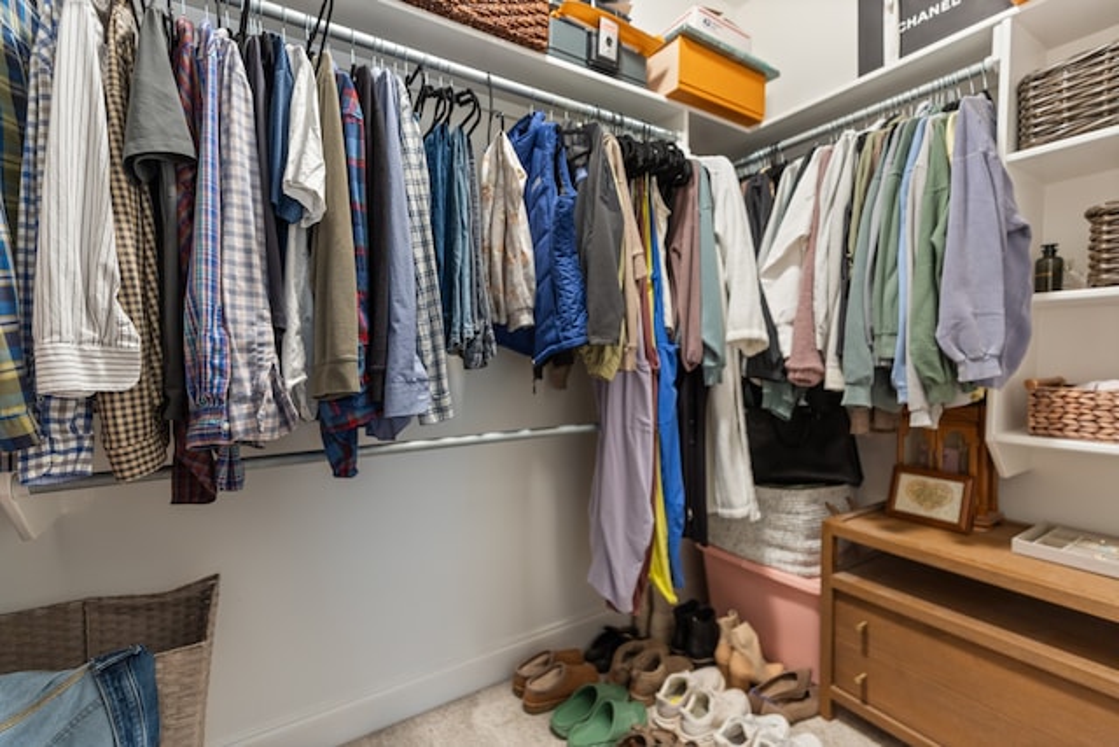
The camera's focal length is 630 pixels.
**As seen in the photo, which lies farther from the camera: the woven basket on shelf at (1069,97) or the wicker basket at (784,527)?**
the wicker basket

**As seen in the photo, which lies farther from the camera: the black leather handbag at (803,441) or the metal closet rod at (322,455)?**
the black leather handbag

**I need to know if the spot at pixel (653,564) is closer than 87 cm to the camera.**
no

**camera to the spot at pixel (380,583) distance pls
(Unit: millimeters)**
around 1621 mm

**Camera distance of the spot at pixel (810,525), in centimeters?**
around 174.8 cm

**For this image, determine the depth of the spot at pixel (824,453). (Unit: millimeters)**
around 1842 mm

